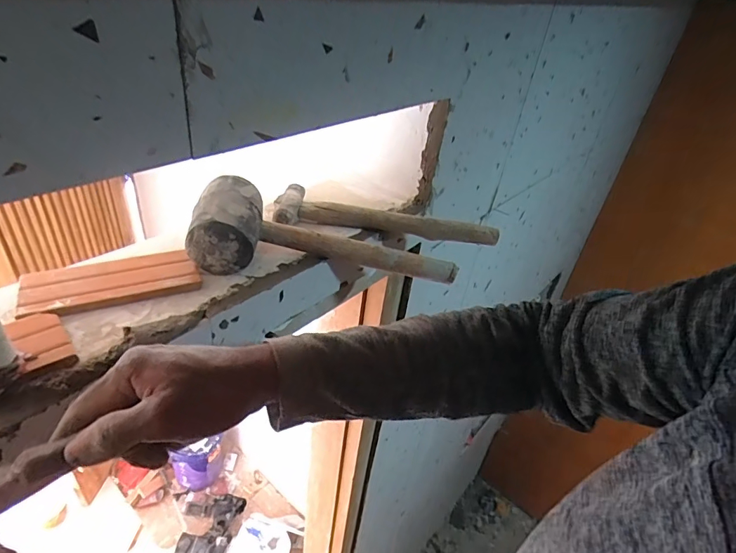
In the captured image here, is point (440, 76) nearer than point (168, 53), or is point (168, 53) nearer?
point (168, 53)

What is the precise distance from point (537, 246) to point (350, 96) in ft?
3.69

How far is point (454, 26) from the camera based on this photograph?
469 mm

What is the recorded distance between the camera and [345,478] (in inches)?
44.47

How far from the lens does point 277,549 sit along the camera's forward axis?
2.42m

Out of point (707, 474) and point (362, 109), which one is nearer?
point (707, 474)

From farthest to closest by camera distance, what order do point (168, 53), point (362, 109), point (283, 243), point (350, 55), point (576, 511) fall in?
1. point (283, 243)
2. point (362, 109)
3. point (350, 55)
4. point (576, 511)
5. point (168, 53)

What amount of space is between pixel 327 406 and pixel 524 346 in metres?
0.16

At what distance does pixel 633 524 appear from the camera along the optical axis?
0.786 feet

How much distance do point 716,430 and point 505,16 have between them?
0.52 m

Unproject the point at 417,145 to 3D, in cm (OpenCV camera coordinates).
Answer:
(6.7, -17.8, 60.5)

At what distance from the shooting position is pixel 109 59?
24.8 centimetres

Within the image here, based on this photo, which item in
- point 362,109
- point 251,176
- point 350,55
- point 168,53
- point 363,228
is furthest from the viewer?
point 251,176

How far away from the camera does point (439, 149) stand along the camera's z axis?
0.59m

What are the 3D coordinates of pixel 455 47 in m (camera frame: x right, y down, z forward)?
(0.098, -0.257, 0.497)

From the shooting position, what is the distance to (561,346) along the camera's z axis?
33.2 centimetres

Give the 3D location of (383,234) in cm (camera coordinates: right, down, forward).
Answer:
(1.9, -5.4, 57.0)

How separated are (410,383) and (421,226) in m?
0.27

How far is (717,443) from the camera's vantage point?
218mm

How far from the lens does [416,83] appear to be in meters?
0.48

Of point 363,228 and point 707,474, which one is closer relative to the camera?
point 707,474

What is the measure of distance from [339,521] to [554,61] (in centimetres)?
117.7

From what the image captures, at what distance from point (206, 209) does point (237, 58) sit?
0.16 m
